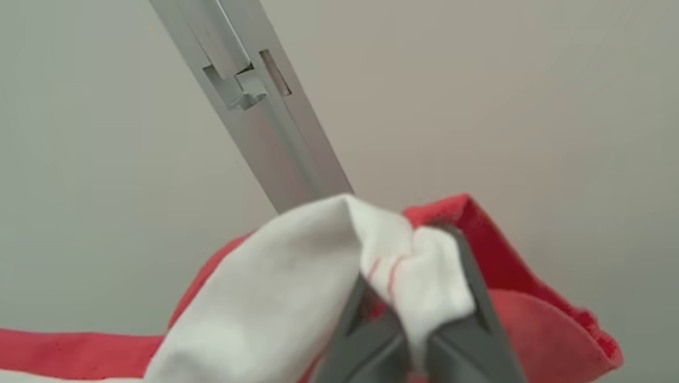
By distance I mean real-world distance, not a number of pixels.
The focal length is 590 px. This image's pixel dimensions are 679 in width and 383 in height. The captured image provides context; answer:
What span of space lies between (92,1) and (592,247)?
1.314ft

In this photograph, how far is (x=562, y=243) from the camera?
42.1 cm

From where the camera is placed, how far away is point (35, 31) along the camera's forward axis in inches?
18.21

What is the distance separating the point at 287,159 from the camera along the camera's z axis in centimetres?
45.8

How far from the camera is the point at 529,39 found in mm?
350

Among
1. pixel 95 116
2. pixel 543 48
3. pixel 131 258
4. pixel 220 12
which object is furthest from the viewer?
pixel 131 258

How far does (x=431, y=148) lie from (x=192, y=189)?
0.690 ft

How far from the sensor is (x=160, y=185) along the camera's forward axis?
512 millimetres

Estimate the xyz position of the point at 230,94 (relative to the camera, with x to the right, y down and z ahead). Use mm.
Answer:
(-79, -70, 441)

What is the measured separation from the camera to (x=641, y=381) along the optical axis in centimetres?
47.0

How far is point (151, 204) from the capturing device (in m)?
0.527

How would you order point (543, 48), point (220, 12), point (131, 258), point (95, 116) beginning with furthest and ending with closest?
point (131, 258) → point (95, 116) → point (220, 12) → point (543, 48)

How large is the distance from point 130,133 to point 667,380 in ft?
1.586

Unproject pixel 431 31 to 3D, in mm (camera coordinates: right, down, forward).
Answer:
(59, -100, 368)

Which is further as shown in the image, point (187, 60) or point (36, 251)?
point (36, 251)

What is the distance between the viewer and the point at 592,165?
1.248ft

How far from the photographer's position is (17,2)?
1.484 ft

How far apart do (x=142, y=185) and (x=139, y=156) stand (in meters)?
0.029

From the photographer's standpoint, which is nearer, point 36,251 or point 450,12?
point 450,12

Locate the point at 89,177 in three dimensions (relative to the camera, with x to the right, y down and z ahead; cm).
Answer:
(-21.5, -1.2, 53.1)

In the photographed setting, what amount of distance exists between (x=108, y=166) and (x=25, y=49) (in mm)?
109

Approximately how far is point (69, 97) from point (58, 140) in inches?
1.89
